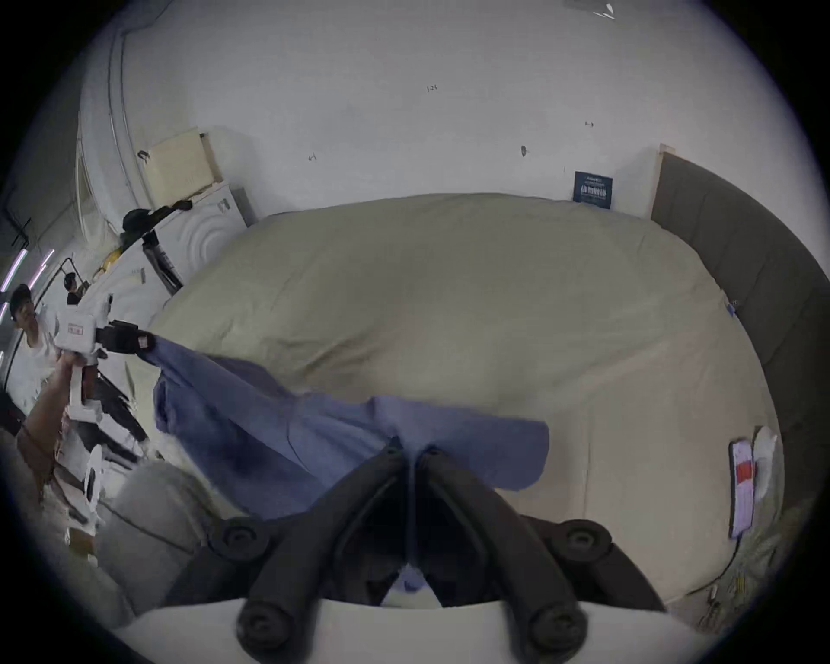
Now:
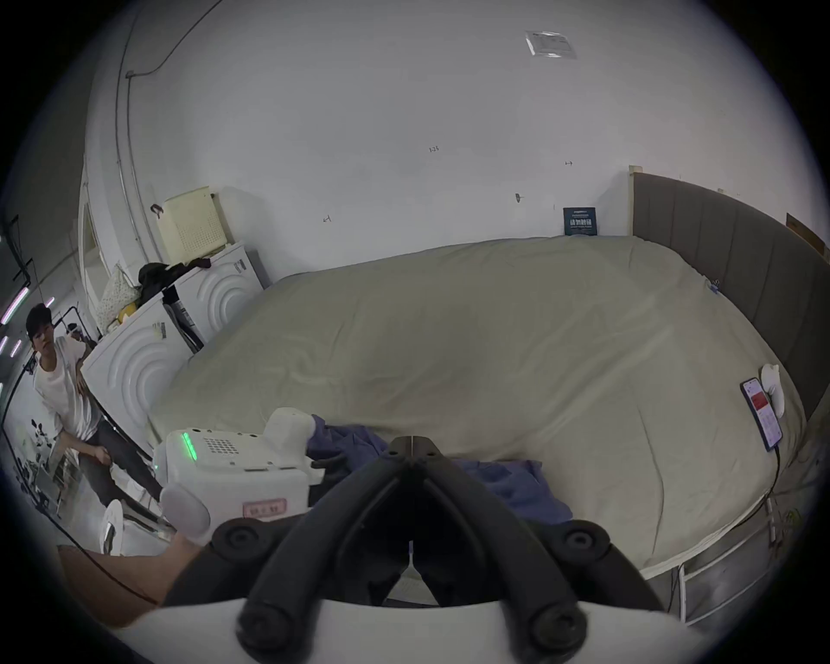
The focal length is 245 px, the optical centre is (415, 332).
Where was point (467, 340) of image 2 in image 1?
[406, 310]
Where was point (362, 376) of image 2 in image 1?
[290, 337]
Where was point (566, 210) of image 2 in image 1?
[578, 175]
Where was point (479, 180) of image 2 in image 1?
[481, 127]
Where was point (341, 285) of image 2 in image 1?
[313, 229]
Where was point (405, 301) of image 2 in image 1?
[362, 254]
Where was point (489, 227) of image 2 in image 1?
[487, 179]
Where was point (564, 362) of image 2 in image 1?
[513, 360]
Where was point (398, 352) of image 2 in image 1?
[331, 314]
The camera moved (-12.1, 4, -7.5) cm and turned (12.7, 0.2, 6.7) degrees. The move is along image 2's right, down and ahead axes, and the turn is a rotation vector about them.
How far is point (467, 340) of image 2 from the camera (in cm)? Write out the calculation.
In image 1: (406, 310)
Lens distortion: small
Without the rotation = (406, 310) rotated by (-12.7, -0.2, -6.7) degrees = (406, 366)
Shift in x = 406 - 467 = -61 px
Pixels from centre = 406 - 415 = -9 px
Depth = (focal length * move right - pixels from centre * move ahead) / shift = (245 * (-12.1) - (-9) * (-7.5)) / (-61) = (-2964.5 - 67.5) / (-61) = -3032 / (-61) = 49.7 cm
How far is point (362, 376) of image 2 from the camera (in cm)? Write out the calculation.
In image 1: (290, 337)
Lens distortion: too large to triangulate
Depth ~ 47.7 cm
